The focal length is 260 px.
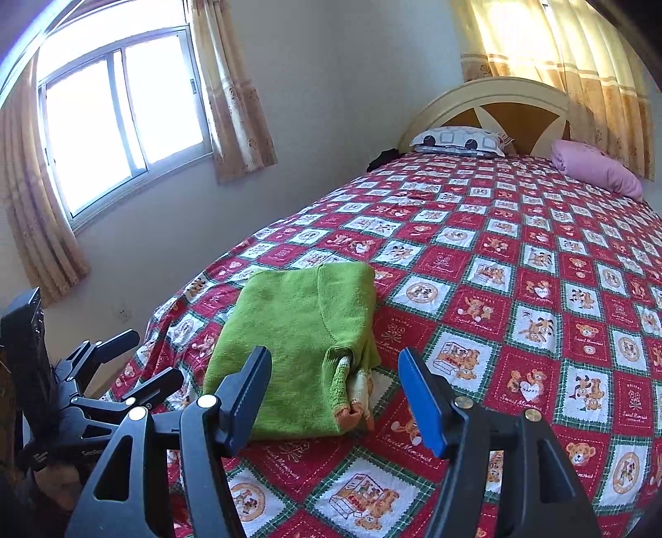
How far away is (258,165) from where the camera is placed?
1.224 m

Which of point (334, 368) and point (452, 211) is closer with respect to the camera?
point (334, 368)

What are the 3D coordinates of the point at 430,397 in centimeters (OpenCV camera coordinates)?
(3.6, 4.0, 8.2)

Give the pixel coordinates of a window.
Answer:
(115,116)

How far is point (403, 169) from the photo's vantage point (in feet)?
3.383

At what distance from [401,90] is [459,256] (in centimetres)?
171.0

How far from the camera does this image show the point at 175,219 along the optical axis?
1135 mm

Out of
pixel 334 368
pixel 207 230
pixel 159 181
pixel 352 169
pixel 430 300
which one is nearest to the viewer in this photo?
pixel 334 368

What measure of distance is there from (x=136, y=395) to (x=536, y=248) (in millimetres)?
622

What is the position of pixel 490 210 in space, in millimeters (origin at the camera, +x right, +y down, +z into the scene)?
(411, -195, 547)

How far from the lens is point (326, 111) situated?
160.6 centimetres

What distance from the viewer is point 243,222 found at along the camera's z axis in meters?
1.424

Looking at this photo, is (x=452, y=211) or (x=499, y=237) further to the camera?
(x=452, y=211)

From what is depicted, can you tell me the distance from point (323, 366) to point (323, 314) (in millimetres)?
84

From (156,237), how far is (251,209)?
596 mm

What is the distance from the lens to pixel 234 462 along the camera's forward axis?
8.53 inches

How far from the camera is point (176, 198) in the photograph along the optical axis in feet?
3.639

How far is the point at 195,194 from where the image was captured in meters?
1.179
